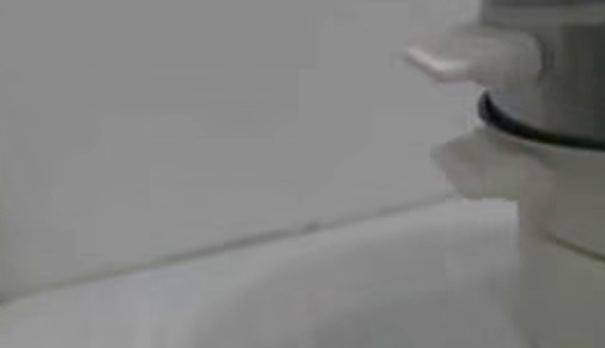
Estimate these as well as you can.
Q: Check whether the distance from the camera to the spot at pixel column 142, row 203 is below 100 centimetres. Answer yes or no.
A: Yes.
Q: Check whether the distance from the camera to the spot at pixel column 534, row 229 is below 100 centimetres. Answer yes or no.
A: Yes.
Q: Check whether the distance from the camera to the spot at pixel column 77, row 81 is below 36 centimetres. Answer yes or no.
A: No.
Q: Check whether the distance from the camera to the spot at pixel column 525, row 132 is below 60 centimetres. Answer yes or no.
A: Yes.
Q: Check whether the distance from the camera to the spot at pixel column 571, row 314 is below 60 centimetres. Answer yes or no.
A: Yes.
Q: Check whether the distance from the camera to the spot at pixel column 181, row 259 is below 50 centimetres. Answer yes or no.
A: No.
